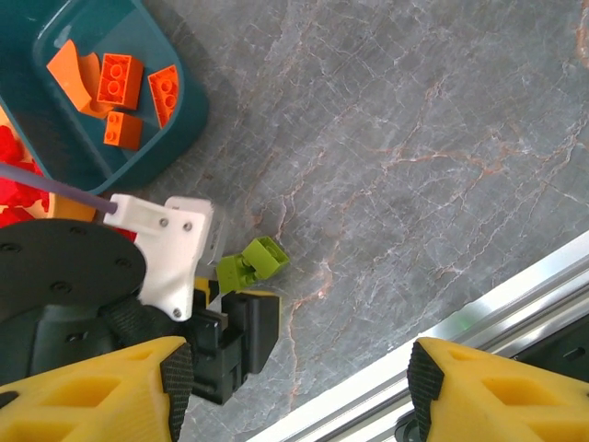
depth of the spot at 108,317
I need it in cm. Answer in a sentence.
Answer:
The spot at 108,317 sits about 13.4 cm away.
How far from the camera would you say the spot at 396,203 is in cm? Tell me briefly.
Answer:
Roughly 30.7 cm.
Compute the depth of the spot at 244,151 in camera coordinates. I need it in cm. Answer in a sentence.
Answer:
The spot at 244,151 sits about 34.3 cm away.
Say the depth of the spot at 139,196. I need it in cm. Tell me briefly.
Answer:
37.5 cm.
